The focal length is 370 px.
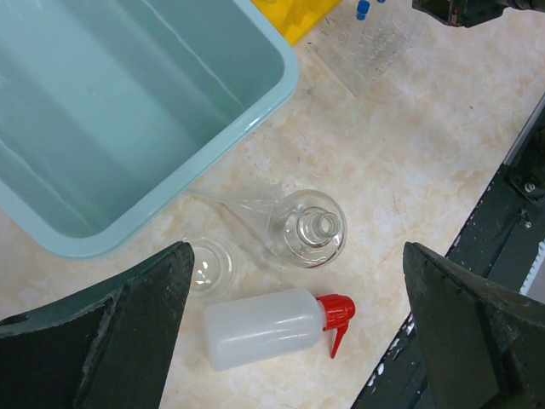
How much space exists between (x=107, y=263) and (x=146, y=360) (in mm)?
276

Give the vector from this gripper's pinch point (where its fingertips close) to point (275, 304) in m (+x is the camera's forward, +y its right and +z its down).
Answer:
(0.197, -0.007, 0.074)

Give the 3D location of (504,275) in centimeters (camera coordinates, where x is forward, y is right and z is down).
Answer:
(46.3, 30.7, 9.4)

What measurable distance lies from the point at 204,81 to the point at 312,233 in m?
0.194

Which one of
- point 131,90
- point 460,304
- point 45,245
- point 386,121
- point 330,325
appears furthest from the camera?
point 386,121

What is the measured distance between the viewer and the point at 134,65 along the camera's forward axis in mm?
388

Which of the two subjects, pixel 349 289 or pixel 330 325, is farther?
pixel 349 289

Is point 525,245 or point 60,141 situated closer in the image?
point 60,141

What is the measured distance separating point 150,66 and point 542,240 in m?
0.553

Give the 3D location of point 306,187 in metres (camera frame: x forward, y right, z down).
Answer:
(0.419, 0.039, -0.019)

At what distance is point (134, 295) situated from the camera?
0.328ft

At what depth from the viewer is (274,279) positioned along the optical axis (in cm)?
39.3

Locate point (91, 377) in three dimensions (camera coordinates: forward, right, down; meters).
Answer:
(0.080, -0.038, 0.037)

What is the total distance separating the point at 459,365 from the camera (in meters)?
0.094

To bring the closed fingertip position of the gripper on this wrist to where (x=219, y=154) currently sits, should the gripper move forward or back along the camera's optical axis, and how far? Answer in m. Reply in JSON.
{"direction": "forward", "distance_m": 0.102}

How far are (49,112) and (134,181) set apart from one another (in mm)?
100

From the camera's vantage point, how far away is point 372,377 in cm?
40.3

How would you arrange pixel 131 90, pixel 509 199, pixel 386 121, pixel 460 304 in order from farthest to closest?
pixel 509 199
pixel 386 121
pixel 131 90
pixel 460 304

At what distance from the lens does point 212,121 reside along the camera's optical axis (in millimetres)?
398

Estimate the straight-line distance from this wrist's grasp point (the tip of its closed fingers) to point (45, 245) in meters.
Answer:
0.154

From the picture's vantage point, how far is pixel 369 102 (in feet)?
1.503

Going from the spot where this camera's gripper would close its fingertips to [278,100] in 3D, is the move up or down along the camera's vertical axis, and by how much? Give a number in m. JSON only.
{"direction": "up", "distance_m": 0.095}

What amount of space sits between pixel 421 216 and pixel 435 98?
0.547ft

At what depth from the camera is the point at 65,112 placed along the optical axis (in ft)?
1.197

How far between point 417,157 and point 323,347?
26.3 cm

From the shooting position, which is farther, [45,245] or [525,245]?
[525,245]

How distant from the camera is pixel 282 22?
42.9 cm
